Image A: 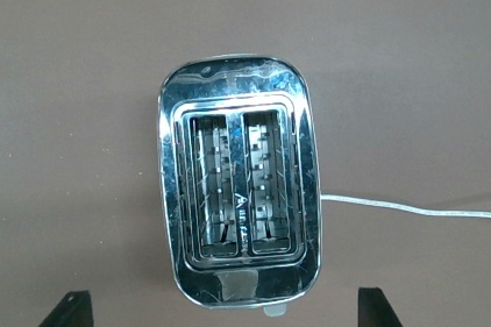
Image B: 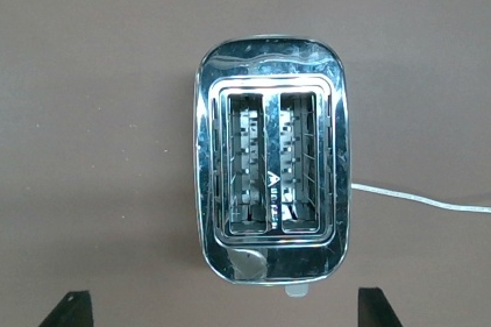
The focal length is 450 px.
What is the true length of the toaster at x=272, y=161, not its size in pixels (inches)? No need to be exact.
Somewhere around 10 inches.

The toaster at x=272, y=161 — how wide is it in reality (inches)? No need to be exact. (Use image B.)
roughly 6 inches

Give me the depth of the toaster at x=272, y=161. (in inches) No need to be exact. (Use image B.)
I'd say 18 inches.

